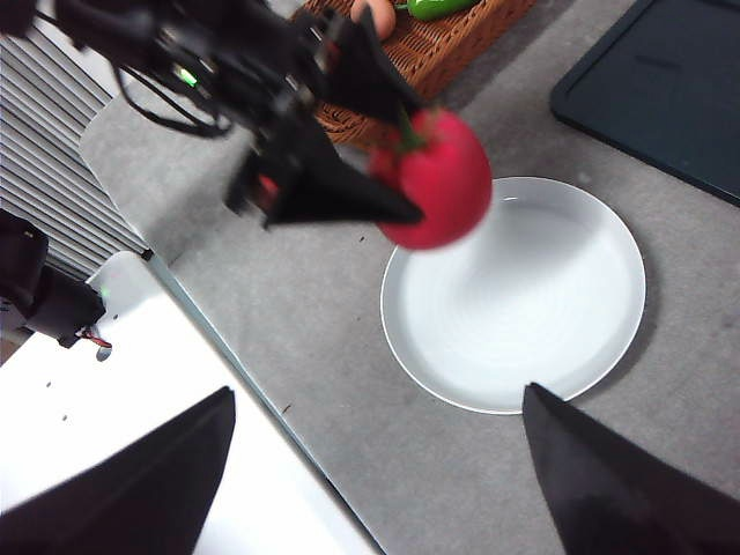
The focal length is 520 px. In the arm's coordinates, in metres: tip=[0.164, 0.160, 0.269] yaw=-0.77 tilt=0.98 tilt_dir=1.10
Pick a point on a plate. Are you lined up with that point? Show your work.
Plate: at (545, 313)
Where the gripper would land if lowered vertically: (538, 523)
Error right in the picture ≈ 0.025 m
Error up in the picture ≈ 0.132 m
Picture right, in the arm's axes = (cos(yaw), sin(yaw)) = (cos(-0.77), sin(-0.77)) = (0.718, -0.696)
Picture up, in the arm's axes = (-sin(yaw), cos(yaw)) = (0.696, 0.718)
Move = error right × picture right + error up × picture up = 0.025 × (0.718, -0.696) + 0.132 × (0.696, 0.718) = (0.110, 0.077) m
Target = tip + move = (0.164, 0.160) + (0.110, 0.077) = (0.274, 0.237) m
Length of the move = √(0.110² + 0.077²) = 0.134 m
Lined up (within 0.02 m)? 0.134 ≥ 0.02, so no
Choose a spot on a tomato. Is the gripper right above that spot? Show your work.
Tomato: at (437, 178)
Where the gripper would land if lowered vertically: (538, 523)
Error right in the picture ≈ -0.008 m
Error up in the picture ≈ 0.147 m
Picture right, in the arm's axes = (cos(yaw), sin(yaw)) = (cos(-0.77), sin(-0.77)) = (0.718, -0.696)
Picture up, in the arm's axes = (-sin(yaw), cos(yaw)) = (0.696, 0.718)
Move = error right × picture right + error up × picture up = -0.008 × (0.718, -0.696) + 0.147 × (0.696, 0.718) = (0.097, 0.111) m
Target = tip + move = (0.164, 0.160) + (0.097, 0.111) = (0.261, 0.271) m
Length of the move = √(0.097² + 0.111²) = 0.147 m
Lined up (within 0.02 m)? 0.147 ≥ 0.02, so no
